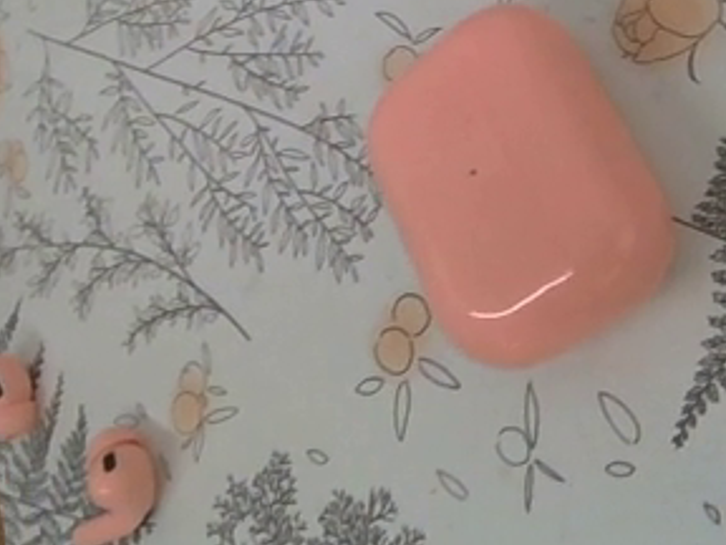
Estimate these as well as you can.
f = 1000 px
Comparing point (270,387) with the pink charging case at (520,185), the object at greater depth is point (270,387).
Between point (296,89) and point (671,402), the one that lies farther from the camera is point (296,89).
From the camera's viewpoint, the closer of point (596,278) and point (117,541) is point (596,278).
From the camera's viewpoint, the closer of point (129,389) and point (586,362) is point (586,362).
